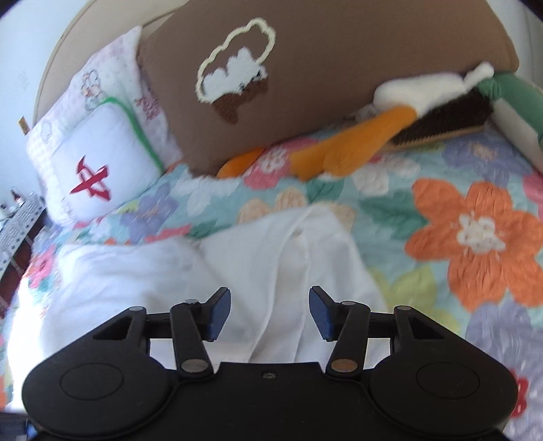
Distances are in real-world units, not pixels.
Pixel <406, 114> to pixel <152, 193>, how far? approx 19 in
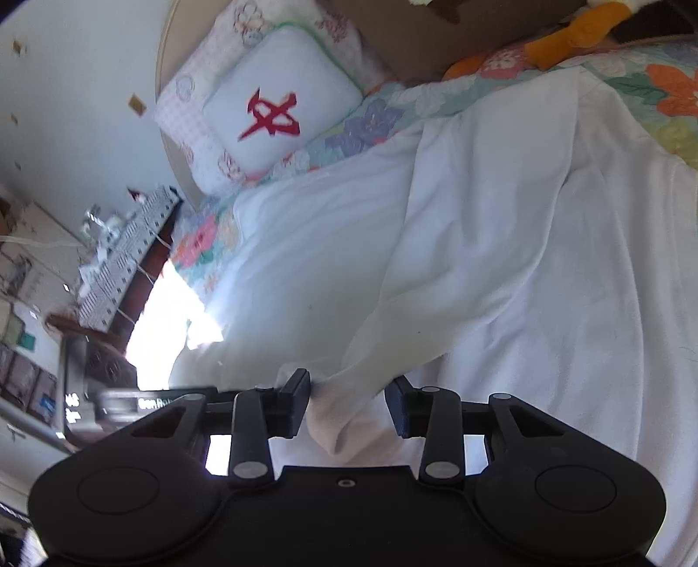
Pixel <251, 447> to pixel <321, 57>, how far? approx 24 in
